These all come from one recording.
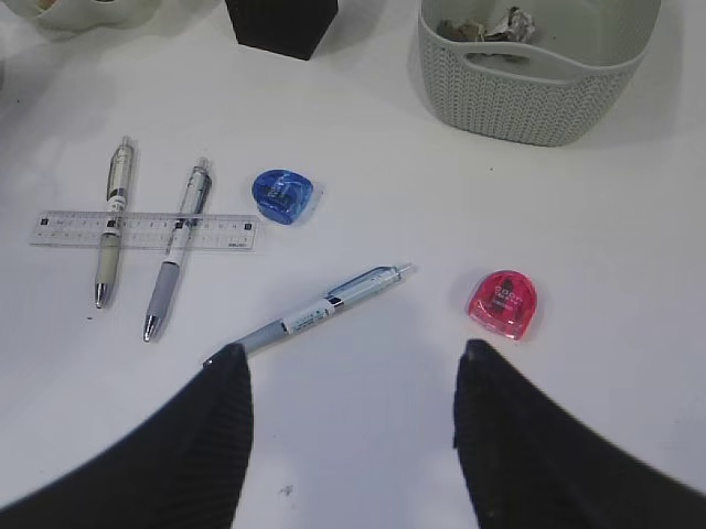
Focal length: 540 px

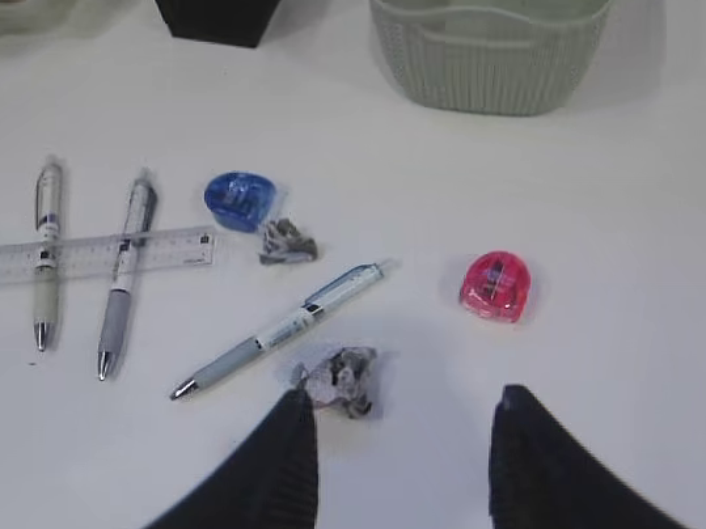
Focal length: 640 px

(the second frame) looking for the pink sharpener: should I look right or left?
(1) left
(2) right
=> 2
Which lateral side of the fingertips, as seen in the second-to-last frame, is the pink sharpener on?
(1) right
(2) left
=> 1
